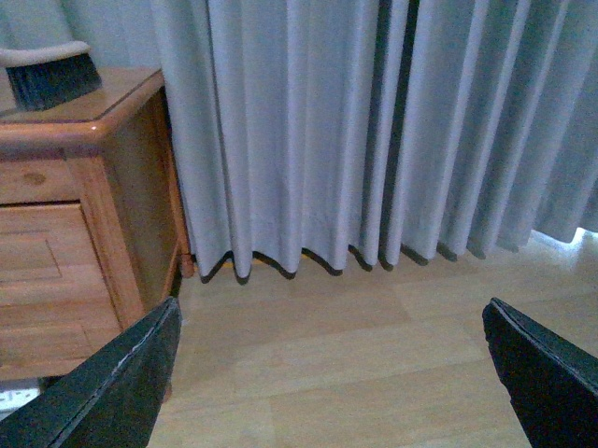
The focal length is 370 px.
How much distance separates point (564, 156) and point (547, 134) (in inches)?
6.25

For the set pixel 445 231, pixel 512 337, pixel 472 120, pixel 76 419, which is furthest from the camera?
pixel 445 231

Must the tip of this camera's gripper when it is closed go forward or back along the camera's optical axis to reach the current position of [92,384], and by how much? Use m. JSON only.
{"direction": "back", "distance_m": 0.032}

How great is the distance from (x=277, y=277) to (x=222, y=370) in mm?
318

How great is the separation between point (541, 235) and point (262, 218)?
2.978ft

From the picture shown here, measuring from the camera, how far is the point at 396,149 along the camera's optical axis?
0.869 meters

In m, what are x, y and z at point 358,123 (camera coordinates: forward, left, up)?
(0.783, -0.124, 0.221)

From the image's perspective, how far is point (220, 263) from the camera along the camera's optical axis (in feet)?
3.516

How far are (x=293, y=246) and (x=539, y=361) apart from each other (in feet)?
2.791

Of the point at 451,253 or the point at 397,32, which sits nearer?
the point at 397,32

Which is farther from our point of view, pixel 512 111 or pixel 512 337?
pixel 512 111

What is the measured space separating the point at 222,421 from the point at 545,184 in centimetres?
96.7

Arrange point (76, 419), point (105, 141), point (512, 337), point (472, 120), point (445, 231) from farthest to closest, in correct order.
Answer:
point (445, 231) → point (472, 120) → point (105, 141) → point (512, 337) → point (76, 419)

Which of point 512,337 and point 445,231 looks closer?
point 512,337

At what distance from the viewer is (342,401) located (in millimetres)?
696

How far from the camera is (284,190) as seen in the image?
2.789 ft

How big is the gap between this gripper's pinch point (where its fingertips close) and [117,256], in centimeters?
50.4

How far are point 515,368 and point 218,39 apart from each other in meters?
0.745

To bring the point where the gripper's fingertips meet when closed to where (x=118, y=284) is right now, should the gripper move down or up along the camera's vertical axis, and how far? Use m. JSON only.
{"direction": "down", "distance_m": 0.060}

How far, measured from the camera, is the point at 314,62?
0.772 m

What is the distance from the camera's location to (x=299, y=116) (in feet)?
2.465

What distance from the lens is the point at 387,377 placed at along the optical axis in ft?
2.428

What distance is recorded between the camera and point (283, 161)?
2.753 feet

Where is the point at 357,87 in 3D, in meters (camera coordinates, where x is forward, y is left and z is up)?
(0.742, -0.116, 0.282)

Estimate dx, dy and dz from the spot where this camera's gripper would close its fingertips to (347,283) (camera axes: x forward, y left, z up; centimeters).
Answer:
(89.3, -12.0, -12.4)

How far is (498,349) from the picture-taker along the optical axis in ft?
0.305

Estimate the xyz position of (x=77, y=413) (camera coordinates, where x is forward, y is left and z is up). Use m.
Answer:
(0.062, 0.038, -0.031)
